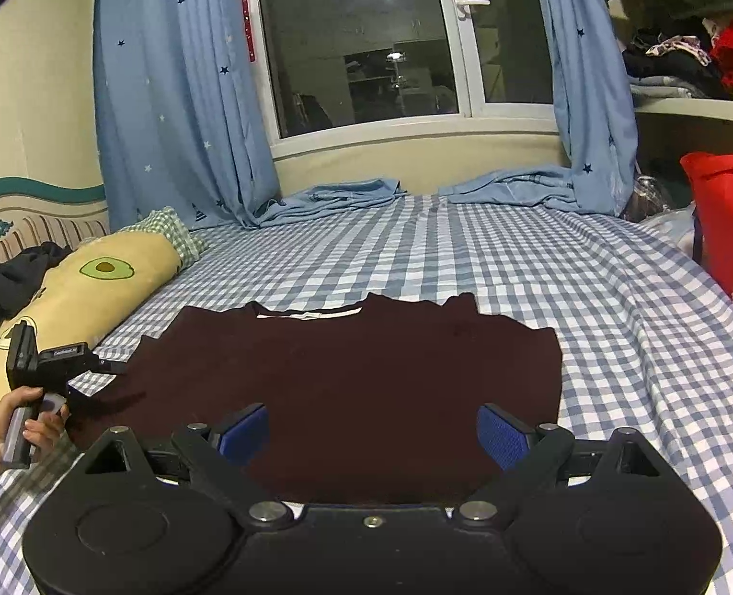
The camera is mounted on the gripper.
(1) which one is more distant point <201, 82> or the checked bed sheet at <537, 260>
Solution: Point <201, 82>
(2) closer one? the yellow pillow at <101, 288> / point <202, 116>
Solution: The yellow pillow at <101, 288>
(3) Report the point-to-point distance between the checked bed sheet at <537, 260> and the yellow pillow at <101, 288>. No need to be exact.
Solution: 0.92 meters
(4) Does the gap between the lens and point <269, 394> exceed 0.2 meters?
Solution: Yes
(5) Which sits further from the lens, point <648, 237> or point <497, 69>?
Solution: Point <497, 69>
